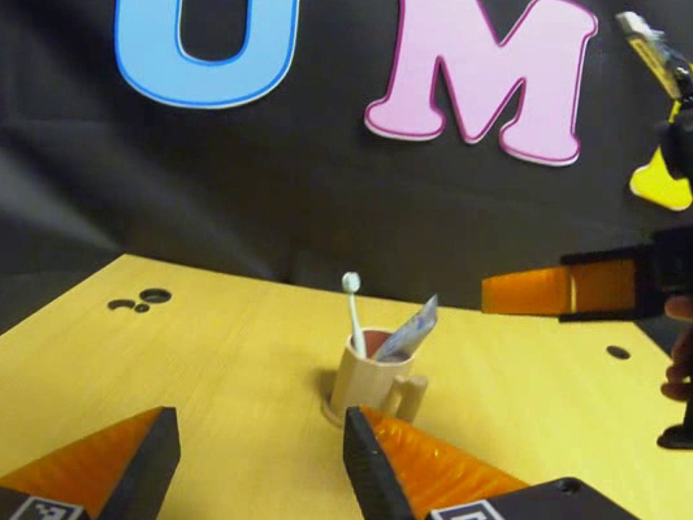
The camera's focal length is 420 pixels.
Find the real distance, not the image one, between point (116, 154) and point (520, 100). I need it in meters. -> 0.664
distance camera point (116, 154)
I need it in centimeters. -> 59.7
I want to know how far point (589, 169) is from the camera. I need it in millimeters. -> 620
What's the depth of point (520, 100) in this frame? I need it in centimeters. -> 55.8
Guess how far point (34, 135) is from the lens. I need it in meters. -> 0.536
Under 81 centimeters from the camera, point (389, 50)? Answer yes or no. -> Yes
